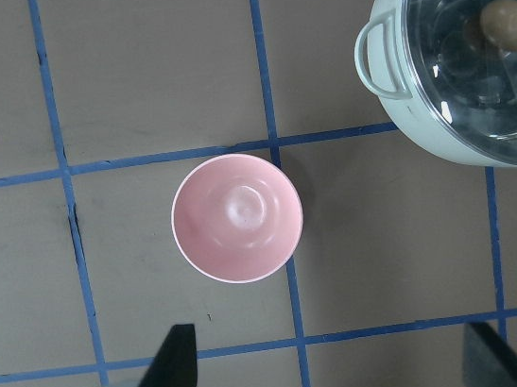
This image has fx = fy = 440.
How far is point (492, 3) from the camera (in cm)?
42.1
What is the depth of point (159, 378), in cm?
11.2
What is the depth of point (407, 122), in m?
0.40
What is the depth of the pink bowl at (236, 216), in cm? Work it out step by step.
True span ≈ 13.4 cm
Edges: (171, 218), (301, 218)
Span in the image = 301 - 171 = 130 px
Depth = focal length * true span / span in the image = 440 * 13.4 / 130 = 45.4 cm
